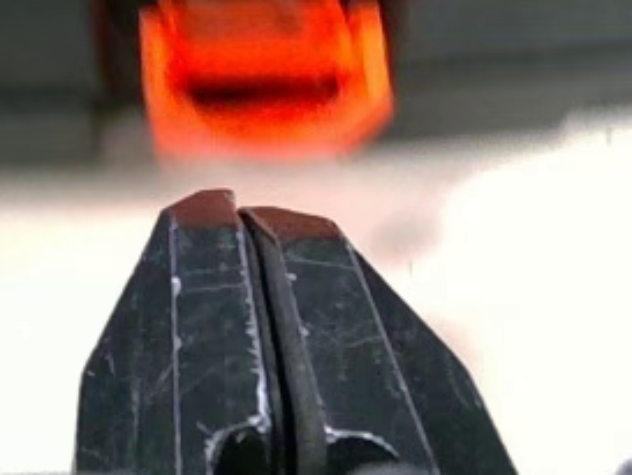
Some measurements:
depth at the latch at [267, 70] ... 115 millimetres.
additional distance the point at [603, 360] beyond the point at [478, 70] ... 20 millimetres.
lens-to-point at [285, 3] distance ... 109 millimetres.
